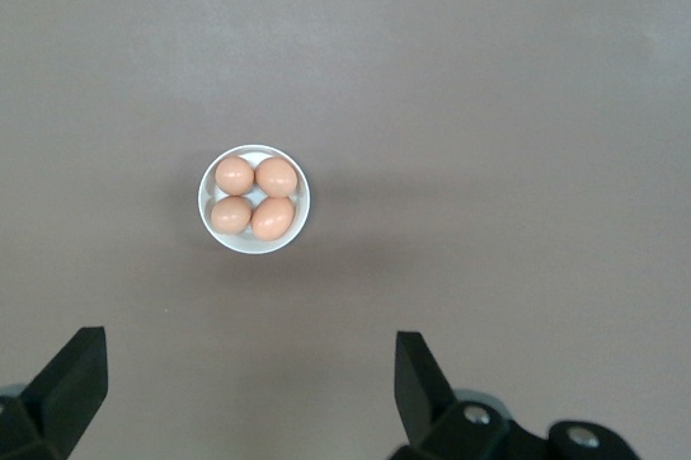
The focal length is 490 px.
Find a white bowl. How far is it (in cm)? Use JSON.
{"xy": [247, 243], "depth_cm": 54.2}
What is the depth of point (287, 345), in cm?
59.9
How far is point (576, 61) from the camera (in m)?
0.566
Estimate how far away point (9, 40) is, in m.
0.547
